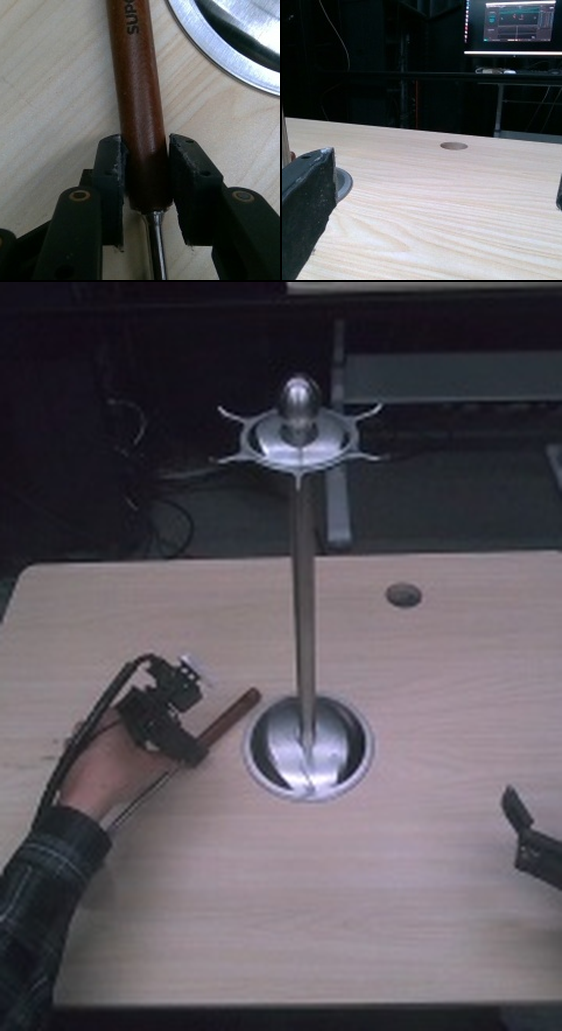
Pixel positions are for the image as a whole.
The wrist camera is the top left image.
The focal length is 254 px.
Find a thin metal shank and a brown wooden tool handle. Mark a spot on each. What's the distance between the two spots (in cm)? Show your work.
Thin metal shank: at (159, 245), depth ≈ 8.7 cm
Brown wooden tool handle: at (140, 99), depth ≈ 8.9 cm
Difference in the image plane ≈ 5.1 cm
Depth difference = 8.9 - 8.7 = 0.2 cm
Total distance = √(difference in the image plane² + depth difference²) = √(5.1² + 0.2²) = 5.1 cm
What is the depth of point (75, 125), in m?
0.115
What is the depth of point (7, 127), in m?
0.115
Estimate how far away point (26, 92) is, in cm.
11.6
